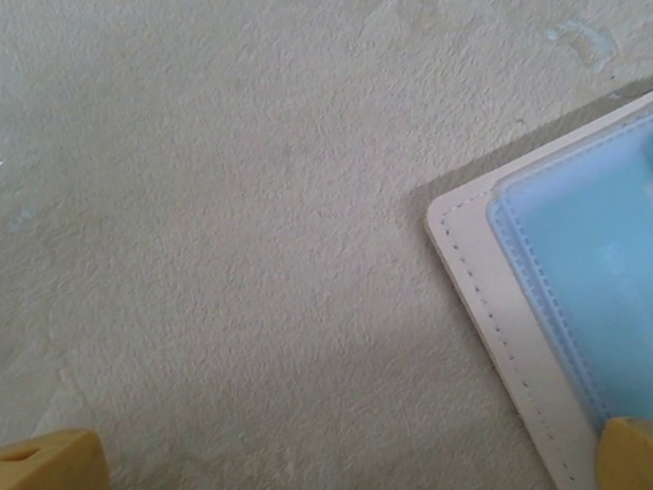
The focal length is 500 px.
Q: Distance from point <276, 172> to point <276, 235>? Report lengths in cm. Answer in a sentence.
A: I'd say 1.3 centimeters.
Q: depth from camera for point <243, 415>
Report lengths in cm. Tell me briefly.
A: Maybe 10.0 centimeters.
Q: Tell me the distance from the camera to point <520, 112>. Report lengths in cm. Answer in a sentence.
A: It's about 10.4 centimeters away.
Q: In this picture, how far from the camera is point <276, 235>? Report lengths in cm. Tell me briefly.
A: Roughly 10.4 centimeters.
Q: Would point <14, 17> be more than 26 centimeters from the camera in this shot? Answer yes or no.
A: no
